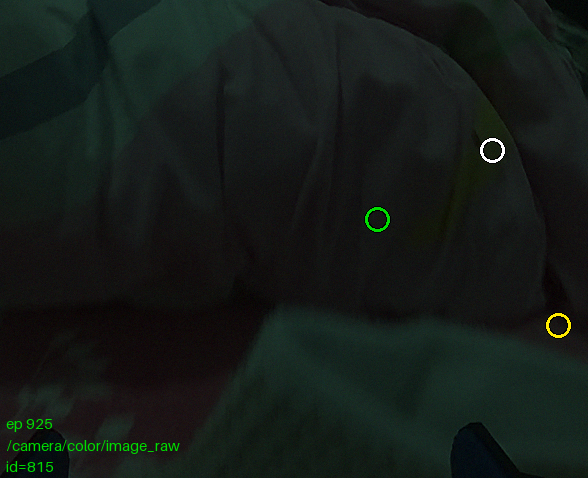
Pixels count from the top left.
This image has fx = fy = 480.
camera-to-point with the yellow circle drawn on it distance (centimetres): 40.0
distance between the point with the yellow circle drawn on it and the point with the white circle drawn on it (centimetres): 20.0
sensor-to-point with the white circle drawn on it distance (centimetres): 31.1
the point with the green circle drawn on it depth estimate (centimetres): 30.4
